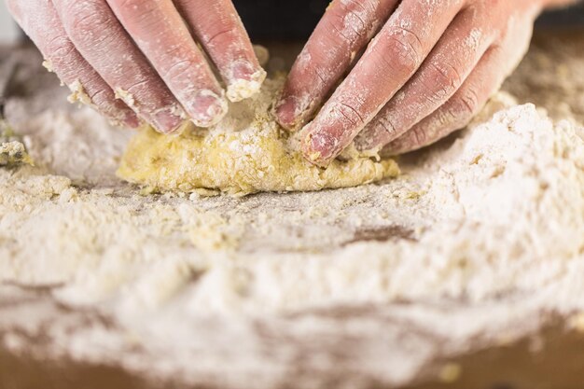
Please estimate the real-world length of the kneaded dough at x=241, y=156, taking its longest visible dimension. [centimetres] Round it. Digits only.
12
